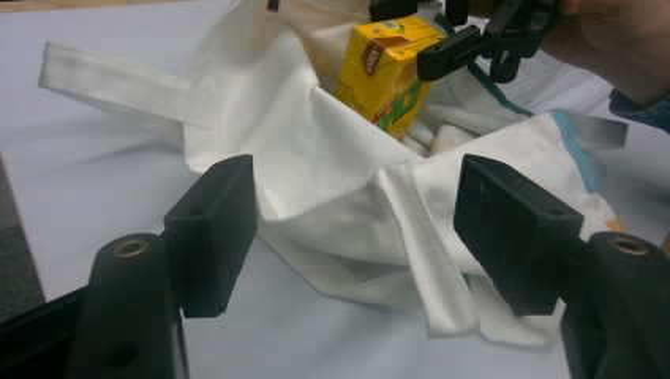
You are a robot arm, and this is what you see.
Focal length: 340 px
Q: How far does the camera sit from the surface at (406,90)?
A) 712 mm B) 498 mm C) 243 mm D) 348 mm
A: C) 243 mm
Q: What's the depth to the surface at (282,277)?
A) 347 mm B) 215 mm
A: B) 215 mm
Q: Can you tell how far the surface at (155,15) is from the camera?
A) 363 mm B) 782 mm
A: A) 363 mm
Q: Report the depth value at the surface at (252,103).
A) 253 mm B) 156 mm C) 668 mm D) 411 mm
A: A) 253 mm
Q: What depth would a depth sensor at the camera report for the surface at (32,65)?
A) 475 mm B) 278 mm C) 1390 mm D) 812 mm
A: B) 278 mm
Q: What depth would a depth sensor at the camera report for the surface at (144,76)?
A) 331 mm B) 584 mm C) 188 mm D) 1030 mm
A: C) 188 mm
